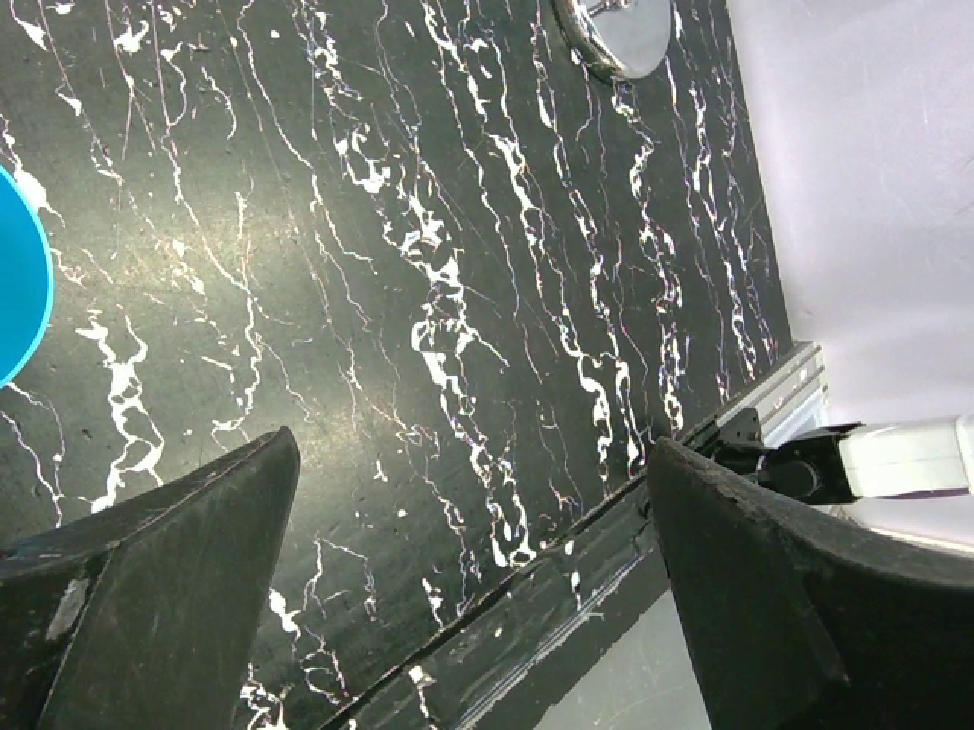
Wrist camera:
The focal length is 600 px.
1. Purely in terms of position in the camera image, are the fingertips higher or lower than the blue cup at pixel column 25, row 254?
lower
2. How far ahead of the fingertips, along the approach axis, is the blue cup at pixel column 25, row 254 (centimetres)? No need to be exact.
12
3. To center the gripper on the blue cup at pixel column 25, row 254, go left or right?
left
